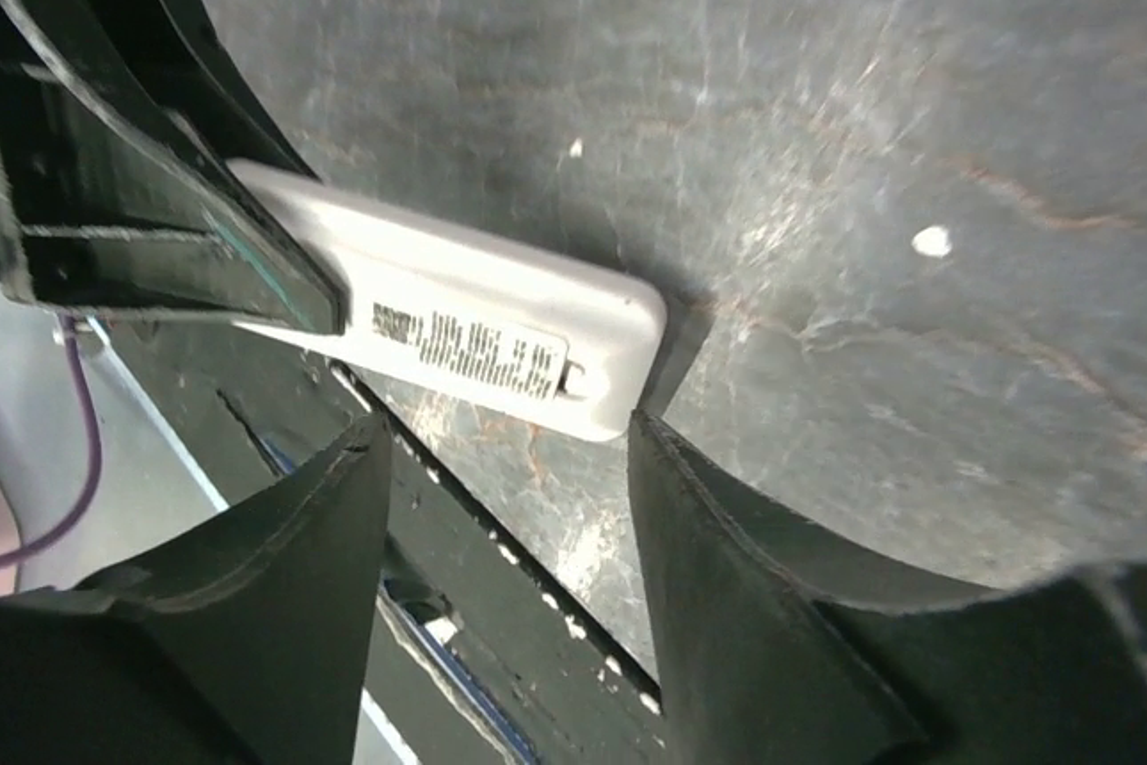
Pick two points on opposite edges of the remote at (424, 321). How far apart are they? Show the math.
Actual size ≈ 4.6 cm
Endpoints: (406, 380), (454, 224)
Size in the image = √((454 − 406)² + (380 − 224)²) = 163 px
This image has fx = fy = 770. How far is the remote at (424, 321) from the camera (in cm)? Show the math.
Distance = focal length × actual size / size in the image = 770 × 4.6 / 163 = 21.7 cm
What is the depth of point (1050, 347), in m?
0.156
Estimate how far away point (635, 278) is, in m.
0.216
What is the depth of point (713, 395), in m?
0.207
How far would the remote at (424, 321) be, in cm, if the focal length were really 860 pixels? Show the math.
Distance = focal length × actual size / size in the image = 860 × 4.6 / 163 = 24.3 cm
